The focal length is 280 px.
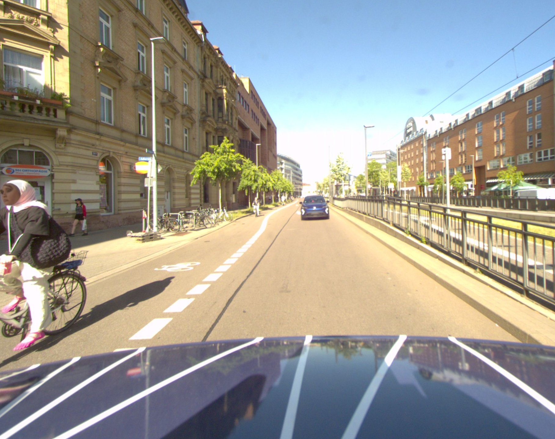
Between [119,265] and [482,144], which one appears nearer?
[119,265]

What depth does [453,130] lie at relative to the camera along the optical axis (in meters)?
61.1

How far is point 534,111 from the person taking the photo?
36.9 metres

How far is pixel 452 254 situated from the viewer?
495 cm

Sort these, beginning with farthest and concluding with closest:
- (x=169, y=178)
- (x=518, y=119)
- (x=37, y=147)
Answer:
(x=518, y=119) > (x=169, y=178) > (x=37, y=147)

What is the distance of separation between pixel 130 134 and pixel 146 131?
6.33 ft

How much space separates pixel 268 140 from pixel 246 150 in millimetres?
32478

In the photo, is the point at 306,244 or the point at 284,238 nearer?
the point at 306,244

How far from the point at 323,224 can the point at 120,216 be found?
1103 cm

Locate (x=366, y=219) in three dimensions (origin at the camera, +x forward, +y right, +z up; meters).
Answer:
(12.52, 4.20, 0.00)

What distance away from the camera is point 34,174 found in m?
12.1

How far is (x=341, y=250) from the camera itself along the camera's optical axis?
8184 mm

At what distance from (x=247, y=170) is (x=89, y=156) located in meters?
17.7

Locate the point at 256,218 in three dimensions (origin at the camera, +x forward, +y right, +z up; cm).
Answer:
(2293, -159, 14)

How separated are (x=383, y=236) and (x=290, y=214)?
51.0 feet

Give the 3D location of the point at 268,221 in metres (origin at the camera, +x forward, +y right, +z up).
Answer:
(19.46, -0.47, -0.10)

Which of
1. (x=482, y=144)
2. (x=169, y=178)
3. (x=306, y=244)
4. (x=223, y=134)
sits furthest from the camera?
(x=482, y=144)

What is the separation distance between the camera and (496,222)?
13.3 meters

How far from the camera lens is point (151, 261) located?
8.40m

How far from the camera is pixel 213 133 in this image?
2825 centimetres

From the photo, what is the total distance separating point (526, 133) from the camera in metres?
38.9

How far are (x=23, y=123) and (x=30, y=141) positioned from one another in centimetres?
113

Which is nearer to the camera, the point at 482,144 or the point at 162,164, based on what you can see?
the point at 162,164
